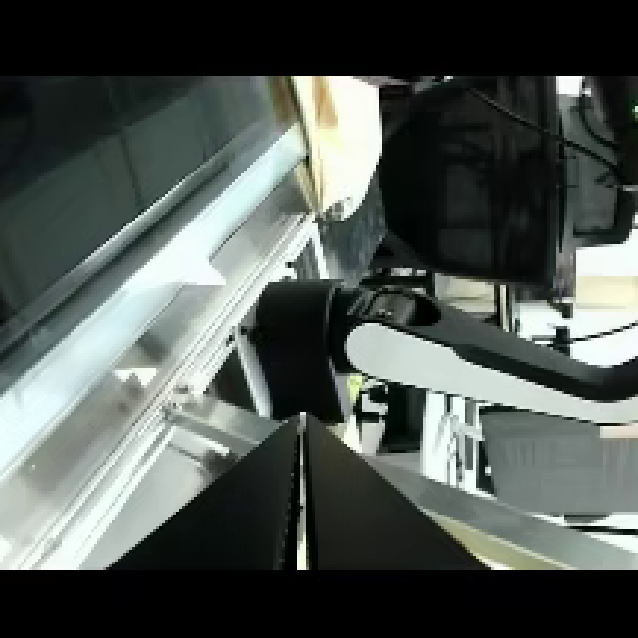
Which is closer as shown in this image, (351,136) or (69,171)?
(69,171)

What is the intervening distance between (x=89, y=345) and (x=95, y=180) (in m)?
0.112

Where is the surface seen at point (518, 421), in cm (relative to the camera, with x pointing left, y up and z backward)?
(-43.1, -22.3, -153.4)

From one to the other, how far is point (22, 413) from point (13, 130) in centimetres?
16.3

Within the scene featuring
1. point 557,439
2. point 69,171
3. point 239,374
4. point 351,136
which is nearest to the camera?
point 69,171

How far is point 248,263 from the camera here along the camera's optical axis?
2.267 feet

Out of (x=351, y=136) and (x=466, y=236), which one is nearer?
(x=351, y=136)

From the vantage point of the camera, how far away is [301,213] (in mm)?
826

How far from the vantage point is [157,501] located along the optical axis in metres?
0.509

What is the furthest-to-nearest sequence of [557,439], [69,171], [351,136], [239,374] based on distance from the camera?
[557,439], [351,136], [239,374], [69,171]

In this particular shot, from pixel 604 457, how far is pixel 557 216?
561mm

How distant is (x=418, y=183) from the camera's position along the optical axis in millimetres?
1603

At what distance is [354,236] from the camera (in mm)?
1021

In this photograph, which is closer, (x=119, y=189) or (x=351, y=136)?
(x=119, y=189)

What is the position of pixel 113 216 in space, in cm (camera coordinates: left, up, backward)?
(14.4, 7.2, -49.2)

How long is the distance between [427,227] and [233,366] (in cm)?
110.0

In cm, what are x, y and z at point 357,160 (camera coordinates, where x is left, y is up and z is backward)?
(-5.0, 20.8, -92.9)

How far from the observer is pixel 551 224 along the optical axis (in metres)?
1.513

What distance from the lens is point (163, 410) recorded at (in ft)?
1.681

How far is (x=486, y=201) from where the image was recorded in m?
1.552

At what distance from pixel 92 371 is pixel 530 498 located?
63.95 inches

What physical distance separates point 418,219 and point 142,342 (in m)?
1.205

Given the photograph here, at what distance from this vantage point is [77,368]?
1.458ft
